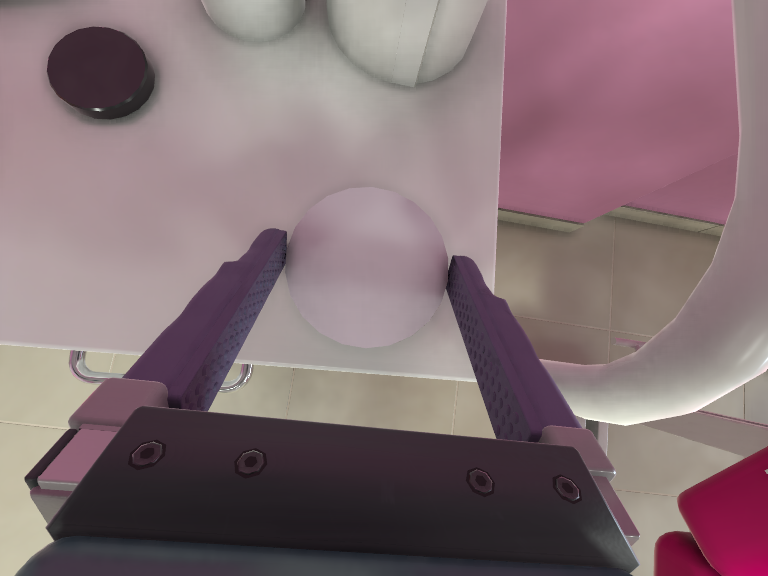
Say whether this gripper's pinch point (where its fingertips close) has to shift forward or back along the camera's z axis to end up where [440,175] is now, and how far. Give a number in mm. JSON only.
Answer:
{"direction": "forward", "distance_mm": 64}

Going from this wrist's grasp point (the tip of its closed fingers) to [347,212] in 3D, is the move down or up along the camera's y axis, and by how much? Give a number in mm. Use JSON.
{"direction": "up", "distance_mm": 21}

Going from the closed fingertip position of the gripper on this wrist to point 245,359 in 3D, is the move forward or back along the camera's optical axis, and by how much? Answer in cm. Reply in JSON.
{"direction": "forward", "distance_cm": 3.5}

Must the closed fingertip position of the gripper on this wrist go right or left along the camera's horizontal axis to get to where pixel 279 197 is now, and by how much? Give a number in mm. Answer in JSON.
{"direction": "left", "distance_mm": 59}

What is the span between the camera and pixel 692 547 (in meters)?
0.355

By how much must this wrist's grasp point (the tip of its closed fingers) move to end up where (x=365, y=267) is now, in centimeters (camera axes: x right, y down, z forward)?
(-0.2, 0.5, -0.7)

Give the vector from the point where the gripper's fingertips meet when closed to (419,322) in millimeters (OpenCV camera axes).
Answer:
(24, 31, -7)

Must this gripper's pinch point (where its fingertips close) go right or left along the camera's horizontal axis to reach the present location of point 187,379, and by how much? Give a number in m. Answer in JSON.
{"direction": "left", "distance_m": 0.037}

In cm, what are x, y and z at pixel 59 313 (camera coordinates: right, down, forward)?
(-18.4, 1.4, 19.5)

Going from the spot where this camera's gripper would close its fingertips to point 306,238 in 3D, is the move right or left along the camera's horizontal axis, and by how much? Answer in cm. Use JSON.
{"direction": "left", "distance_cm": 2.9}

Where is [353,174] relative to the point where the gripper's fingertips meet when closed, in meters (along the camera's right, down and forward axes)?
(-0.013, -0.060, 0.057)

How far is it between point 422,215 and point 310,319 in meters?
0.073

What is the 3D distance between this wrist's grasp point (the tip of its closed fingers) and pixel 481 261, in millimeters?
93

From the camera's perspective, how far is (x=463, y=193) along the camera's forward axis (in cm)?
23.1

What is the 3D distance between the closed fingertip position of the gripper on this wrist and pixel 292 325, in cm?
7.3

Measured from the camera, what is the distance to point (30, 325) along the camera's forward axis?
0.192 m

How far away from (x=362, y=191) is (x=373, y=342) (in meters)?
0.072

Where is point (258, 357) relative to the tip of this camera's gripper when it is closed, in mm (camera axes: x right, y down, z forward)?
(-67, 56, 36)

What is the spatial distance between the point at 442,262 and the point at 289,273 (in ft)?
0.236

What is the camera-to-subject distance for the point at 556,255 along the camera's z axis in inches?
41.74
